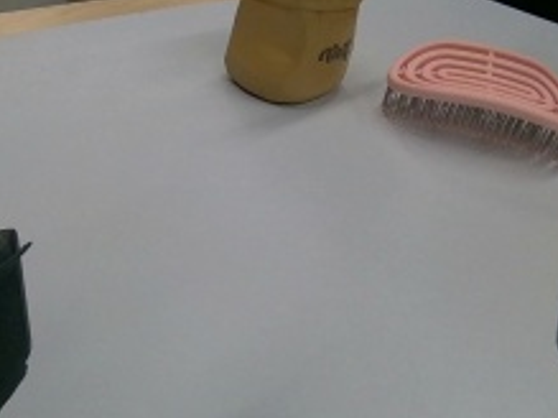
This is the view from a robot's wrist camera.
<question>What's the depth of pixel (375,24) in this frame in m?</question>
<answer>approximately 0.516 metres</answer>
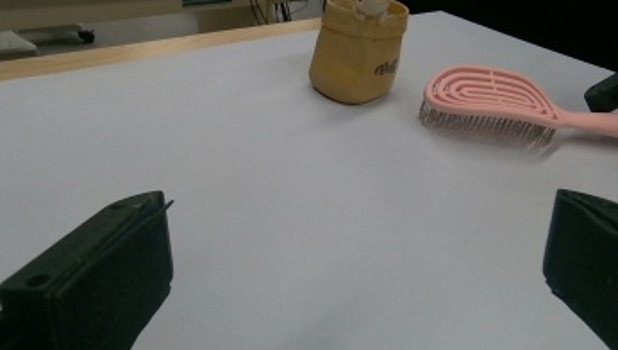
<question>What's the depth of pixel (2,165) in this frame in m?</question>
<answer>approximately 0.239 metres</answer>
